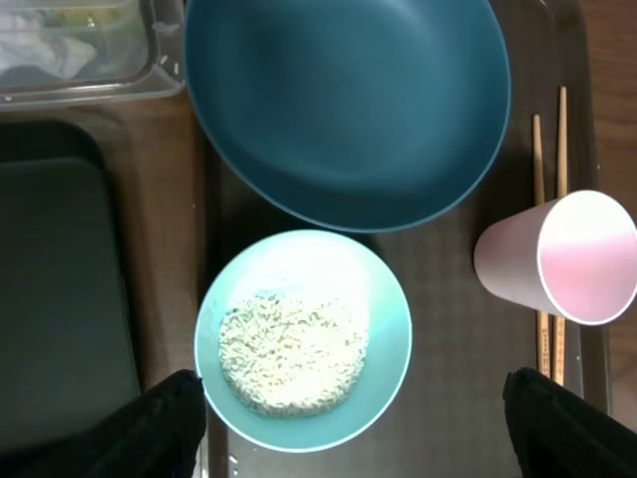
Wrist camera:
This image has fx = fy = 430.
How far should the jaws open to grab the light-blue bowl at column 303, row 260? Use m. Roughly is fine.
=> 0.12 metres
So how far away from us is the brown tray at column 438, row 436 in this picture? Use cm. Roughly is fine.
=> 30 centimetres
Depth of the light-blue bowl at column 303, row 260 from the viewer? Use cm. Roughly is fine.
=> 27 centimetres
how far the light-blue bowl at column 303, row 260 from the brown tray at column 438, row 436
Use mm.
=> 158 millimetres
